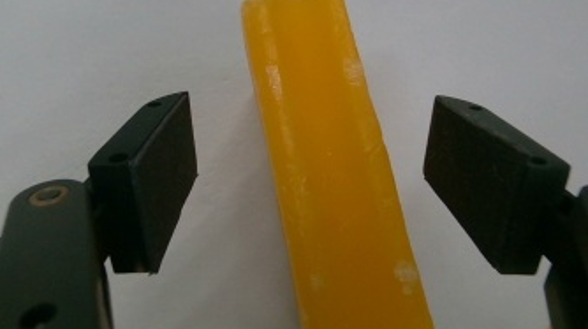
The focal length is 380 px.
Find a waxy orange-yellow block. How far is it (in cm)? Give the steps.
Position in the image: (356, 275)
Opposite edges: (274, 181), (388, 158)
Apparent size = sqrt((388 - 274)^2 + (181 - 158)^2) = 116 px
Actual size ≈ 2.9 cm
Depth = focal length * actual size / apparent size = 380 * 2.9 / 116 = 9.5 cm
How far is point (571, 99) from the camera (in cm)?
17.2
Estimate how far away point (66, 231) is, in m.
0.063
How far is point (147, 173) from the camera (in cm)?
7.8
